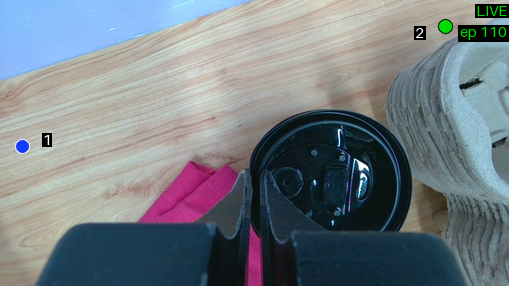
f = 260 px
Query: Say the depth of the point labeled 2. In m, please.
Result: Its depth is about 0.243m.
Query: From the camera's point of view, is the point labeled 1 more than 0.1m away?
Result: Yes.
